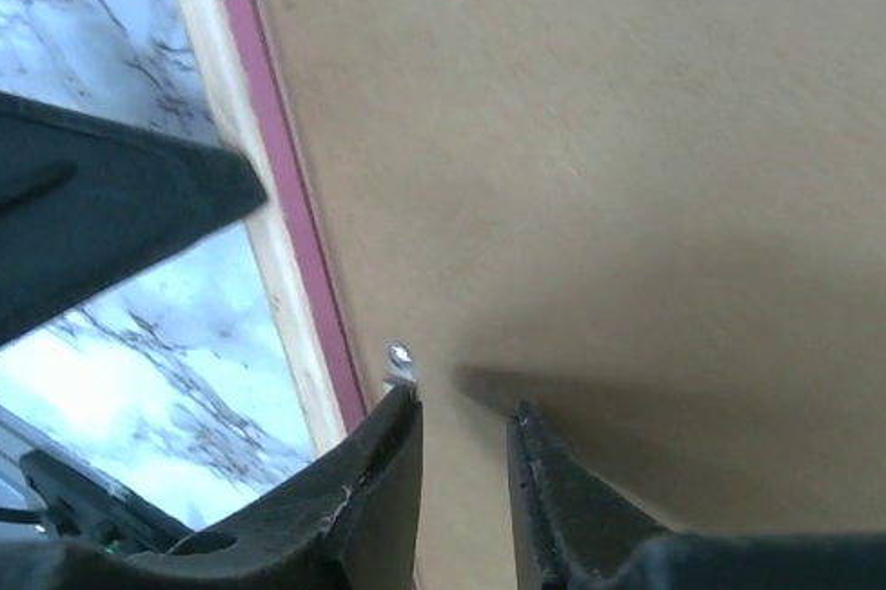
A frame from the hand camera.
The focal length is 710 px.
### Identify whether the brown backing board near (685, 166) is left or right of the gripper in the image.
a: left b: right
b

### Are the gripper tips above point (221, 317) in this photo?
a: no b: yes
a

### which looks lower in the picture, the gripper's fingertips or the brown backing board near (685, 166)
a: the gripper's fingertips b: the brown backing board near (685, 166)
a

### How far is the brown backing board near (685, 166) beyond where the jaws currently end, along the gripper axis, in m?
0.012 m.

